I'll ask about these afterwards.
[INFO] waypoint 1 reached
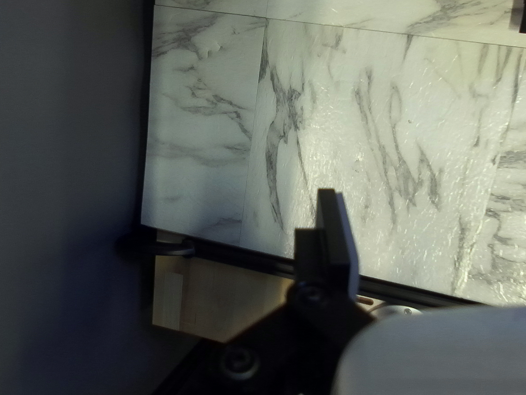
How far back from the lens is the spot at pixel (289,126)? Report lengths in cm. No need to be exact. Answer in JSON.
{"value_cm": 60}
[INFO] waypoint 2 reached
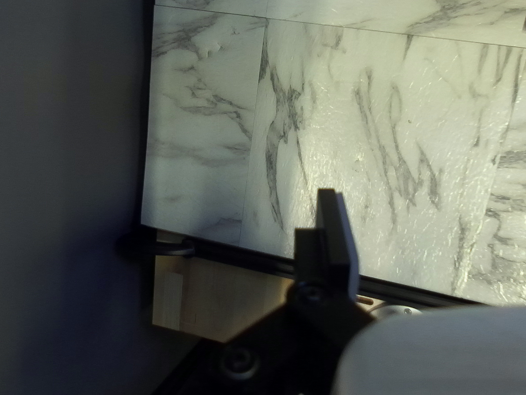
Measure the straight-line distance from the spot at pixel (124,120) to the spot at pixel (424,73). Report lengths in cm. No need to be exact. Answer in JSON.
{"value_cm": 39}
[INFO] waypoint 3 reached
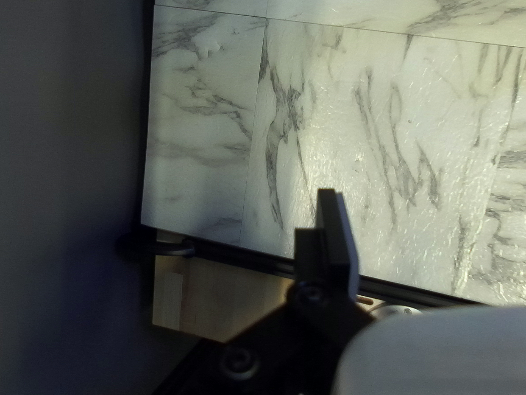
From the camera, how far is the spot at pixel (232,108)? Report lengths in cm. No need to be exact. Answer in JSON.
{"value_cm": 62}
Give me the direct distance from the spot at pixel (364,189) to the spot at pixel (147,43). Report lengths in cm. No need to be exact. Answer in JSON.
{"value_cm": 35}
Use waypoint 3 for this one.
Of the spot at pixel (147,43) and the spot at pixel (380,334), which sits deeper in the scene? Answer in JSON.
{"value": "spot at pixel (147,43)"}
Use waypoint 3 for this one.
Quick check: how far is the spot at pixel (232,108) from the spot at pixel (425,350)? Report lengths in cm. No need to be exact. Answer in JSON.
{"value_cm": 57}
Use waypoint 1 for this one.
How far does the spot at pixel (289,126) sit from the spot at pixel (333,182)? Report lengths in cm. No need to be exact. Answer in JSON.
{"value_cm": 9}
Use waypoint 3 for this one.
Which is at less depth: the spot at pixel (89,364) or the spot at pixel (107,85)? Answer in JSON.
{"value": "spot at pixel (107,85)"}
